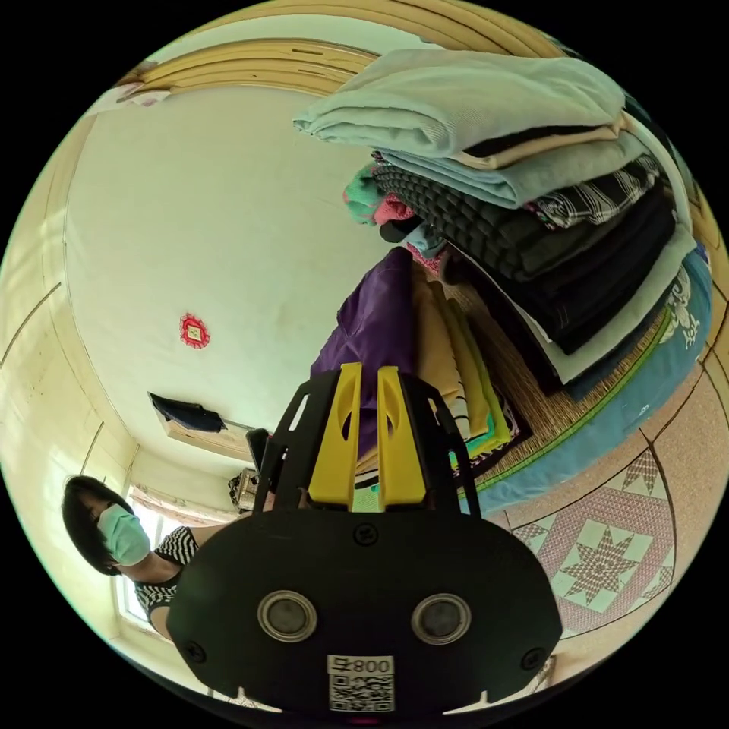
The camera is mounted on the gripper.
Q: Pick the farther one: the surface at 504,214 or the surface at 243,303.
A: the surface at 243,303
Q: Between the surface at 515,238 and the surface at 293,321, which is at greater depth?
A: the surface at 293,321
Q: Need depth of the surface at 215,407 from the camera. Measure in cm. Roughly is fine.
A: 166 centimetres
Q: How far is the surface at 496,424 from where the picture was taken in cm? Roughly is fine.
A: 26 centimetres
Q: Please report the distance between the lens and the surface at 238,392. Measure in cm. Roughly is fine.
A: 153 centimetres
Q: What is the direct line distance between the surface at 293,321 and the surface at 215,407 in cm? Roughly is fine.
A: 127 centimetres
